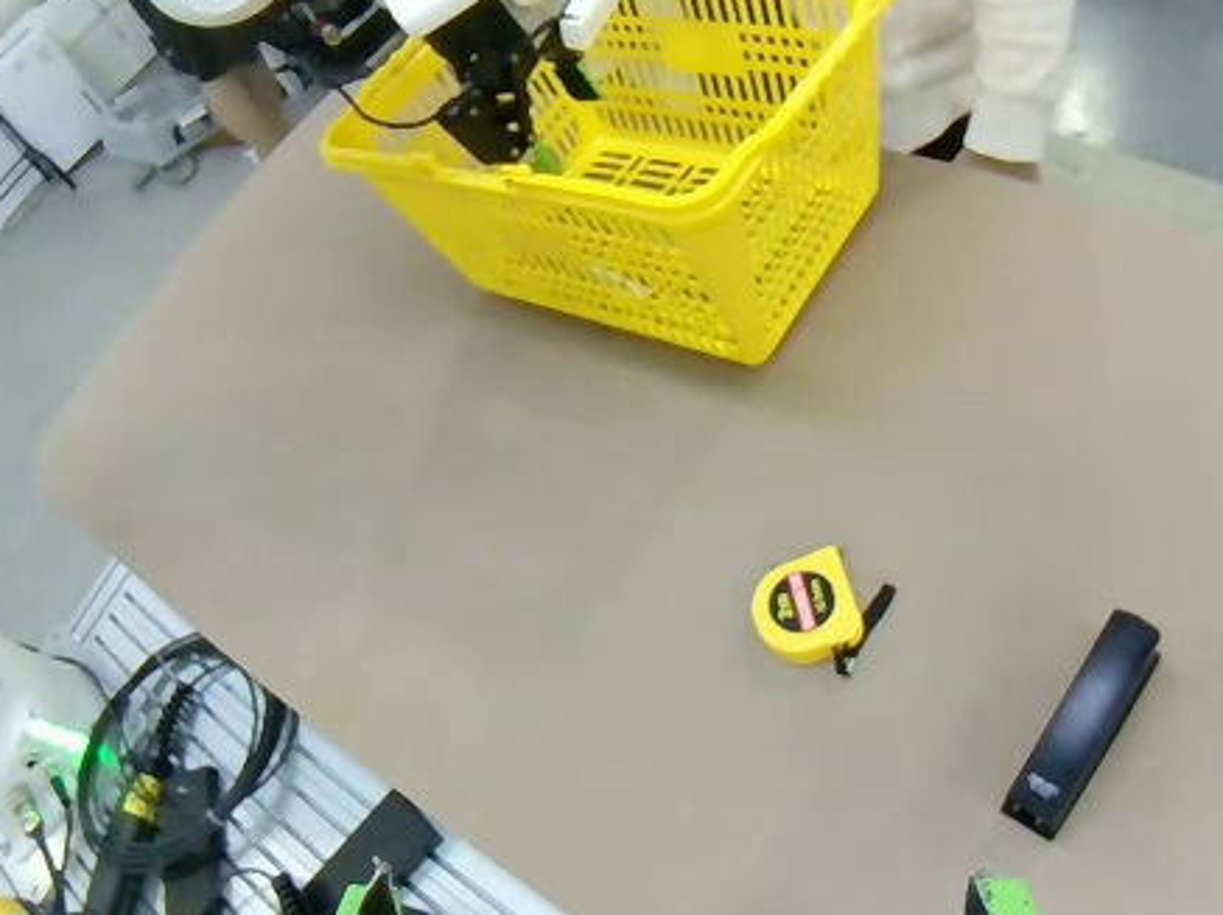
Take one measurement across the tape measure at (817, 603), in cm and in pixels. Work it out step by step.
Actual size ~ 6.4 cm
Edge pixels: (786, 660), (842, 559)
Size in the image = sqrt((842 - 786)**2 + (660 - 559)**2) = 115 px
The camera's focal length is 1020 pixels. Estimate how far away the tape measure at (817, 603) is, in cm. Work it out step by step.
Distance = focal length * actual size / size in the image = 1020 * 6.4 / 115 = 56.8 cm
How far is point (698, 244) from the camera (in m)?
0.541
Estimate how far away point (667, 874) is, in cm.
57.4
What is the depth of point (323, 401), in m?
0.901
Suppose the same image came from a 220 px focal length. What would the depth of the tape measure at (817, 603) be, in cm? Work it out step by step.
Distance = focal length * actual size / size in the image = 220 * 6.4 / 115 = 12.2 cm
